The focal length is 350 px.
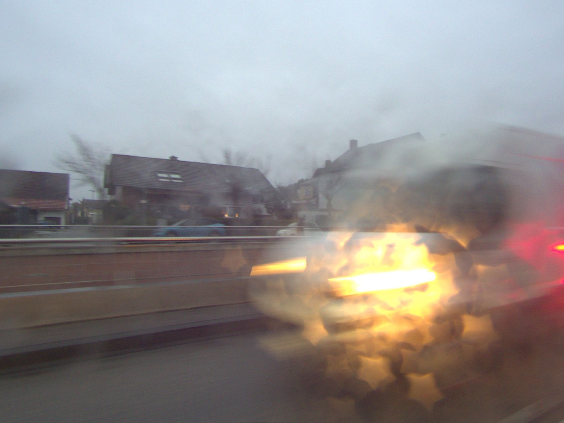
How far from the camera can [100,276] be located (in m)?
11.9

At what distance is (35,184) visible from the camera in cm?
5324

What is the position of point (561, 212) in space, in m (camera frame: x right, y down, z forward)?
(3.26, 0.01, 4.25)

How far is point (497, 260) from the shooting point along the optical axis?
11.4 feet

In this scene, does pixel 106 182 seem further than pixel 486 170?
Yes

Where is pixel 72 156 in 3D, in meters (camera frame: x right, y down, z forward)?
(-8.10, -2.03, 12.96)

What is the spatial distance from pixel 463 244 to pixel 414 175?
154 cm

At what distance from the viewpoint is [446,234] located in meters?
3.37

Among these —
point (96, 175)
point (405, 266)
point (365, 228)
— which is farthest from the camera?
point (96, 175)

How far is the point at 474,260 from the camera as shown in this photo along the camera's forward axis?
330cm

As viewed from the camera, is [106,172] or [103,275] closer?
[103,275]

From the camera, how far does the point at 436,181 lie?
4409 mm

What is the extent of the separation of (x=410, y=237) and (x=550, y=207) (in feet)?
6.20

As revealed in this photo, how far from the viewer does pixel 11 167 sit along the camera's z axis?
5316cm

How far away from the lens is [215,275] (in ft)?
46.8

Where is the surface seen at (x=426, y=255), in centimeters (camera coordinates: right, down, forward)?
(130, 38, 320)

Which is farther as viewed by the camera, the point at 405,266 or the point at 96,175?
the point at 96,175

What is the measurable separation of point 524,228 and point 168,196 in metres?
34.8

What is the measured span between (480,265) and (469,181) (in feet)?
5.25

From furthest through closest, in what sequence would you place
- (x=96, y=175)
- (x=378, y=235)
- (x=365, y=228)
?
(x=96, y=175)
(x=365, y=228)
(x=378, y=235)

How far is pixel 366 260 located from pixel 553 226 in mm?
2299

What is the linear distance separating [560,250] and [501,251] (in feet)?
3.96

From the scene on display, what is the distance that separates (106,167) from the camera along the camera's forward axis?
13.7 m
